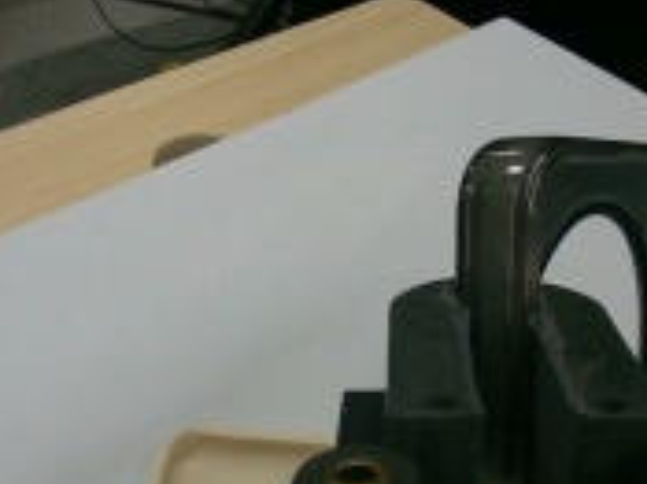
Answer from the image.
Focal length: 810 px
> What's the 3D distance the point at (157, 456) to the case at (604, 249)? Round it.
23 cm
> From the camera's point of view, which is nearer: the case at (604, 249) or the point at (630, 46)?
The case at (604, 249)
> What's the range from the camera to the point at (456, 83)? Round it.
49 cm
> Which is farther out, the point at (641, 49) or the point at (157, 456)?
The point at (641, 49)
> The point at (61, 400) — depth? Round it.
31 cm
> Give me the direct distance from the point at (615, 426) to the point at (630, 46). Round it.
106 cm
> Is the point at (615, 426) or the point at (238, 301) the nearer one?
The point at (615, 426)
